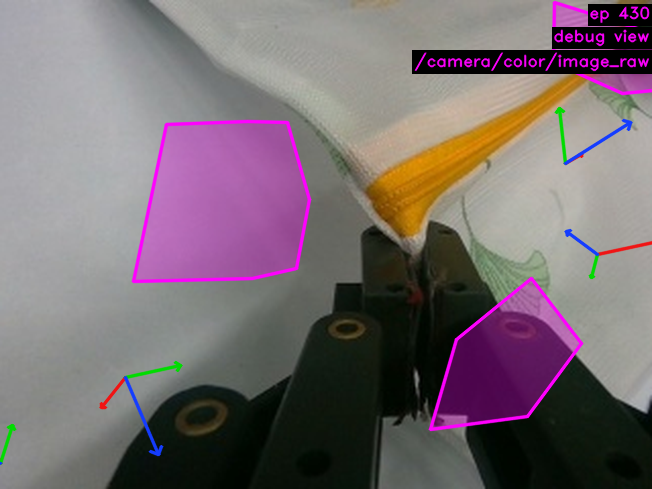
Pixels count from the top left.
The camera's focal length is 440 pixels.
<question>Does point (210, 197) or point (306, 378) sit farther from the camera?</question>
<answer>Point (210, 197)</answer>
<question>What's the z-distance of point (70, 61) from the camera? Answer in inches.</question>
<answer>6.2 inches</answer>
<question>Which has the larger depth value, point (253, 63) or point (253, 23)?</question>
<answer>Point (253, 23)</answer>
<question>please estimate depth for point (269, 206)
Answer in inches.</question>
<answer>5.7 inches</answer>
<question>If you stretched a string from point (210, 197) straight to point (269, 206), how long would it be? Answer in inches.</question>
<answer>0.7 inches</answer>
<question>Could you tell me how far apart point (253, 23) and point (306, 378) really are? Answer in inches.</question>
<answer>5.7 inches</answer>
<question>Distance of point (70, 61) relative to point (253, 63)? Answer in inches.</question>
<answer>2.7 inches</answer>
